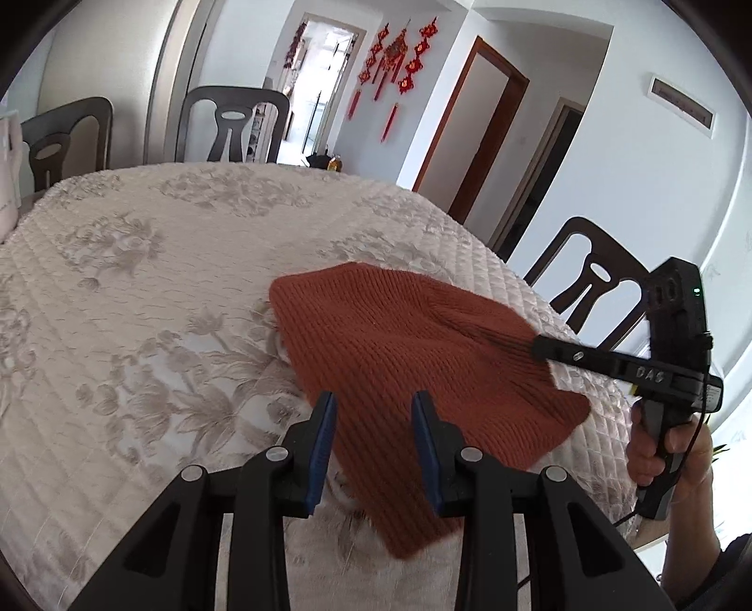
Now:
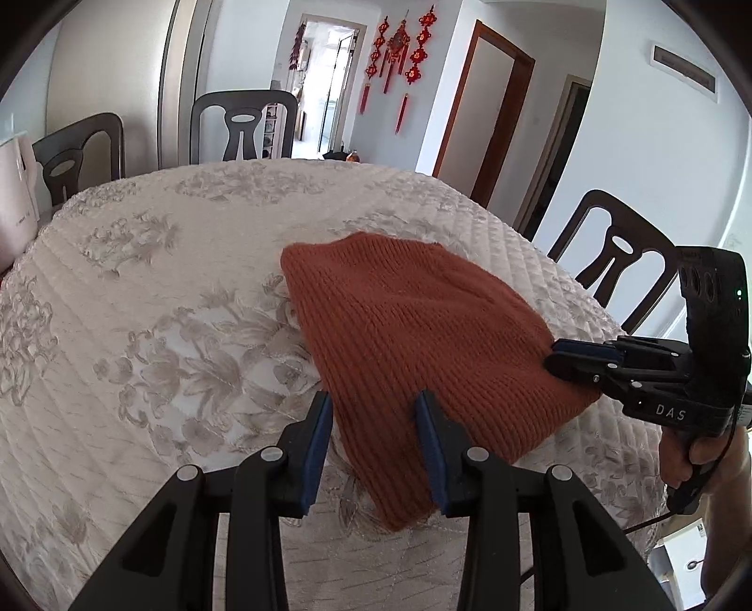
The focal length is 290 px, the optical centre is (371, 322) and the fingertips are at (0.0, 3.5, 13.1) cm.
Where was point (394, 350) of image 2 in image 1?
[388, 388]
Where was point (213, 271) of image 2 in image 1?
[199, 291]
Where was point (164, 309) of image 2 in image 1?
[148, 331]
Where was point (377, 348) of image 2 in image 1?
[371, 385]
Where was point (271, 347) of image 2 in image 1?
[262, 382]
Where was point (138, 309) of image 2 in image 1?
[121, 328]
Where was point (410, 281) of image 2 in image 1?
[399, 319]
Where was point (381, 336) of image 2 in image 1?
[375, 374]
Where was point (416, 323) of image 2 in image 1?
[408, 362]
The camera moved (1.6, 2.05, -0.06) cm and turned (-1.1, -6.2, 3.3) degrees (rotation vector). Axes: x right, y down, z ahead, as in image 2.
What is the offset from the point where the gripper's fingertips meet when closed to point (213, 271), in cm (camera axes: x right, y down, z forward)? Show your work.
In image 1: (199, 291)
Lens distortion: too large to triangulate
Depth: about 20.6 cm
Right of the camera: about -12.7 cm
Down from the camera: about -4.1 cm
From the fingertips = (right, down, depth) - fingertips = (-12.7, -4.1, 20.6) - (0.0, 3.5, 13.1) = (-12.7, -7.6, 7.5) cm
Between the fingers? no
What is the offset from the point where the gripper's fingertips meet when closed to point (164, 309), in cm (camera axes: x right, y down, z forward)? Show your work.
In image 1: (148, 331)
Lens distortion: too large to triangulate
Depth: about 16.5 cm
Right of the camera: about -14.5 cm
Down from the camera: about -0.9 cm
From the fingertips = (right, down, depth) - fingertips = (-14.5, -0.9, 16.5) - (0.0, 3.5, 13.1) = (-14.5, -4.4, 3.4) cm
Between the fingers? no
